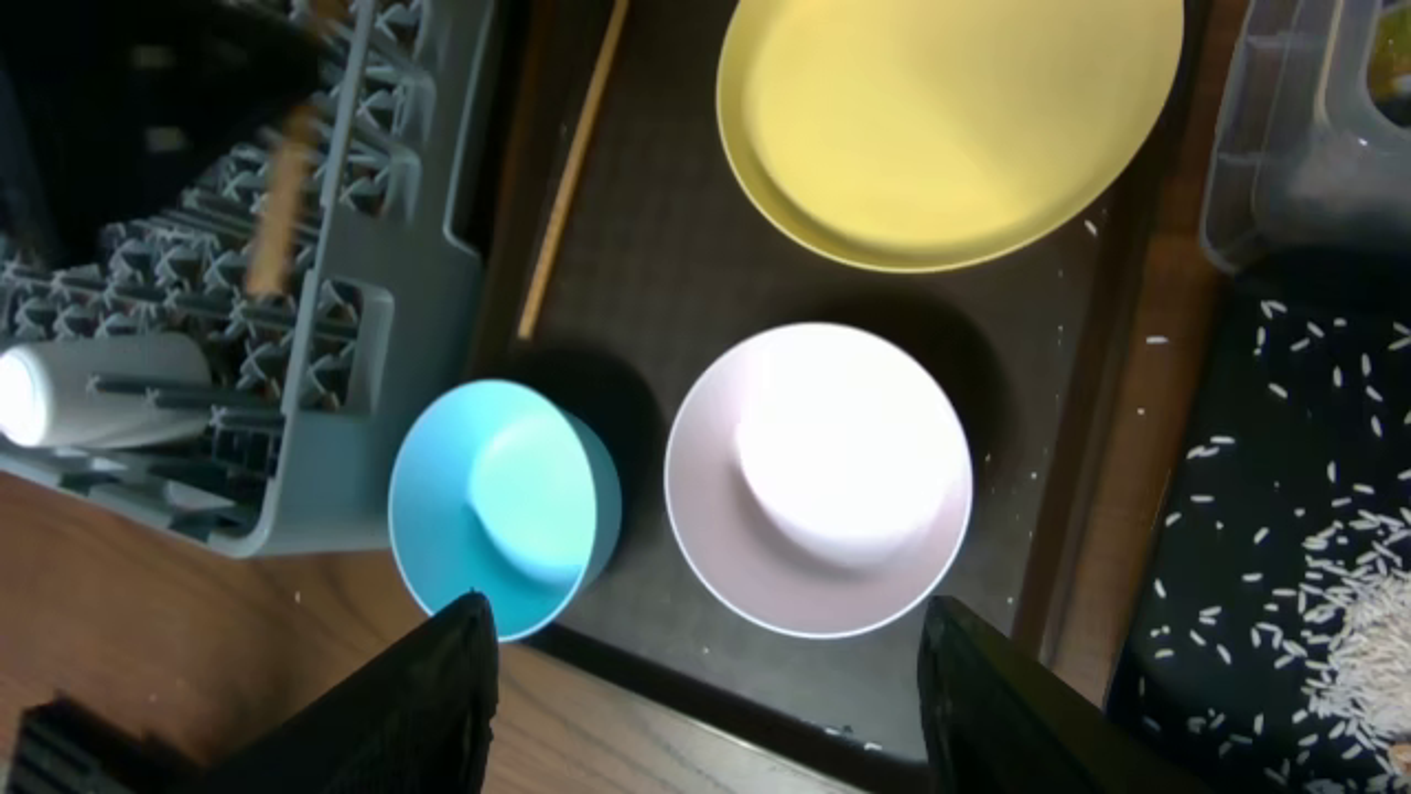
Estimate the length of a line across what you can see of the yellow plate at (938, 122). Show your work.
Real span ~ 17.2 cm
Edges: (722, 135), (1145, 135)
Span in pixels = 1145 - 722 = 423 px
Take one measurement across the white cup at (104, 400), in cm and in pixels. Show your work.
Real span ~ 6.3 cm
Edges: (104, 338), (104, 446)
Span in pixels = 446 - 338 = 108 px
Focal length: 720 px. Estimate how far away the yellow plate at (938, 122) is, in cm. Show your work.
Depth = focal length * real span / span in pixels = 720 * 17.2 / 423 = 29.3 cm
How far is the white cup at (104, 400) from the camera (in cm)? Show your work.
Depth = focal length * real span / span in pixels = 720 * 6.3 / 108 = 42.0 cm
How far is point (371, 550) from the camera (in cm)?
41.9
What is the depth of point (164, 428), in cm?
43.0
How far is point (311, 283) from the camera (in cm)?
31.4
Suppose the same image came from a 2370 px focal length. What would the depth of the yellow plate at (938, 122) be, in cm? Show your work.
Depth = focal length * real span / span in pixels = 2370 * 17.2 / 423 = 96.4 cm
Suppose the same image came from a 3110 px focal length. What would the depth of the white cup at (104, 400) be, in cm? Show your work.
Depth = focal length * real span / span in pixels = 3110 * 6.3 / 108 = 181.4 cm
